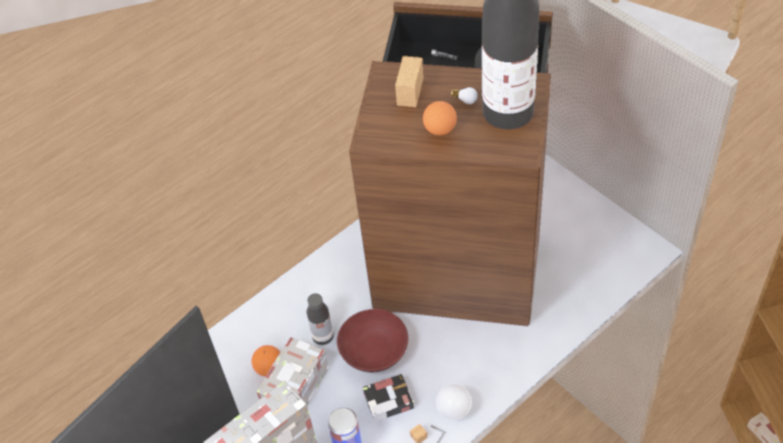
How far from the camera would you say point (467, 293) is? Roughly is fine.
roughly 2.1 m
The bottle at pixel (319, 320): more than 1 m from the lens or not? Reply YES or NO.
YES
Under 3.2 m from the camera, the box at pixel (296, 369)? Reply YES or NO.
YES
